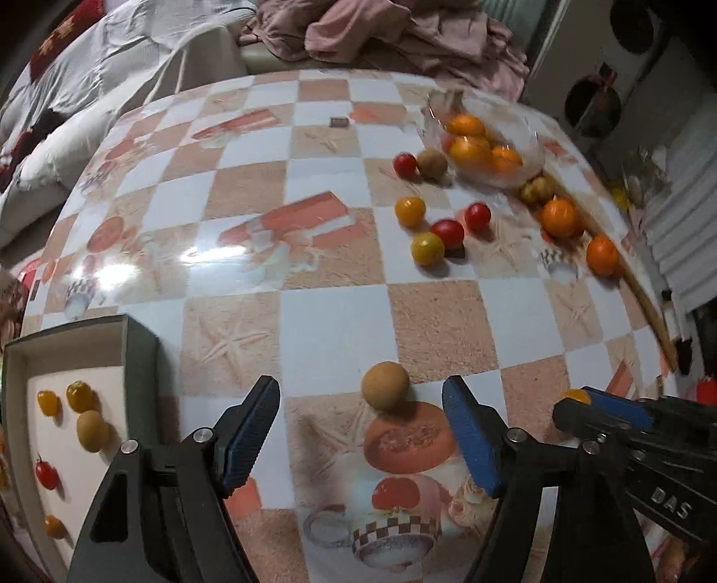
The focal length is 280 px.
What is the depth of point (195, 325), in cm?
14.9
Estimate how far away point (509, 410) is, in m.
0.147
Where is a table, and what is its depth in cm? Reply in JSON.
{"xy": [340, 314], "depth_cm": 16.1}
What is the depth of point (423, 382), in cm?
15.0
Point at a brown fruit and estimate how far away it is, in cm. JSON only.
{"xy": [386, 386], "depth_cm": 13.2}
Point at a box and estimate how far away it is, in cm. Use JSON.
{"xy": [134, 341], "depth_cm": 11.4}
